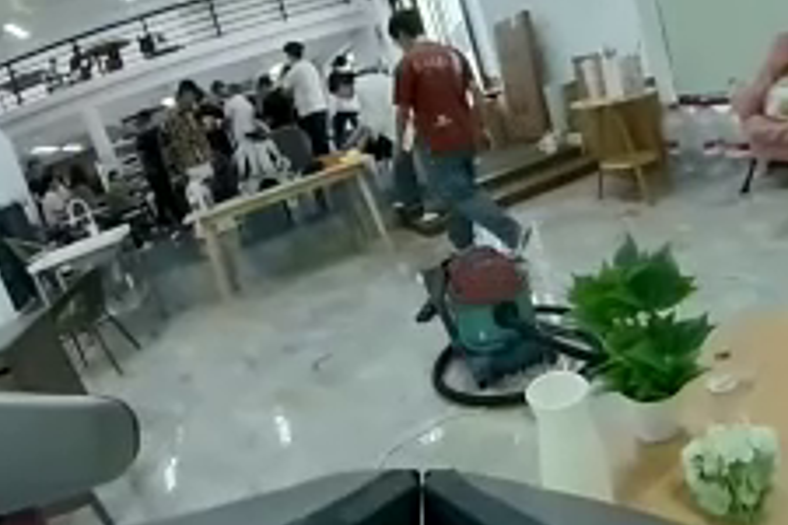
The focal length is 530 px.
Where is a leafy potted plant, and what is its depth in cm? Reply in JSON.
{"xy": [628, 306], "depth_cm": 74.1}
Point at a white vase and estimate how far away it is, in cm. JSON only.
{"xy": [576, 467], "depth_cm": 62.6}
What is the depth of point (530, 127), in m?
5.312
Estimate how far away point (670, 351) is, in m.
0.725
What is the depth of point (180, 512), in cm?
164.0
